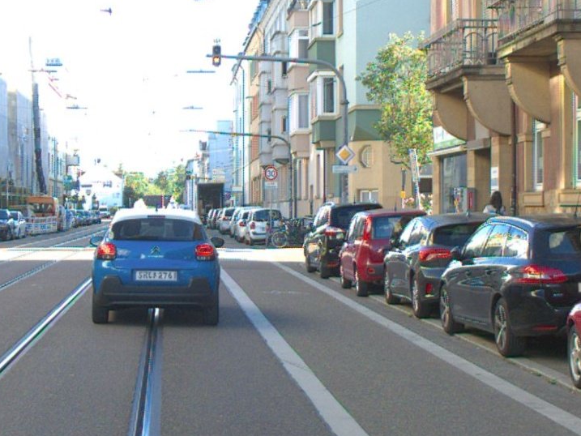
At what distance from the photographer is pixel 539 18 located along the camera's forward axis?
2301cm

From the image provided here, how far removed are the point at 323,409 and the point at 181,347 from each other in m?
4.30

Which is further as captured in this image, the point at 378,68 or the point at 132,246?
the point at 378,68

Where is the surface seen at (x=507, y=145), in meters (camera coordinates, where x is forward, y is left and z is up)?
(29.25, -4.77, 1.53)

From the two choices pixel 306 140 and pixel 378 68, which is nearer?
pixel 378 68

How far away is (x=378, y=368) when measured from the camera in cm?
1305

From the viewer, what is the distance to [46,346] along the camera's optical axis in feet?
46.6

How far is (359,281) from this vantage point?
2452 cm

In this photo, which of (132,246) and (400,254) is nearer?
(132,246)

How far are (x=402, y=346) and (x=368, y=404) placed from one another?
15.4 ft

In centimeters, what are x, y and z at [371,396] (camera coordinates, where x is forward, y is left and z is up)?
(1119, -68, -144)

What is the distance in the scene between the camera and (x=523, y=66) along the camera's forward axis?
83.0 ft

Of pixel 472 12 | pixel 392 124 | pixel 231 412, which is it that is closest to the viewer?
pixel 231 412

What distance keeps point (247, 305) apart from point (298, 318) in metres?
2.18

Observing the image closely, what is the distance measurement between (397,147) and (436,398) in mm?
38212

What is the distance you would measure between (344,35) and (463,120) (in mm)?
24305

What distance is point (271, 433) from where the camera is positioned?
8.95 meters

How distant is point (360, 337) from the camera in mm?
16226

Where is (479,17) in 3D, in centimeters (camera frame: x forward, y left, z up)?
(3142, -447, 454)

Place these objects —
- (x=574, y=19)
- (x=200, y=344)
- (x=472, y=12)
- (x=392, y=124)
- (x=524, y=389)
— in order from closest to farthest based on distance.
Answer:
(x=524, y=389), (x=200, y=344), (x=574, y=19), (x=472, y=12), (x=392, y=124)

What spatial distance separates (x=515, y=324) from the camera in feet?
47.1

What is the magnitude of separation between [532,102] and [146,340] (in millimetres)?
12657

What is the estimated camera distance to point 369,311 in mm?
20150
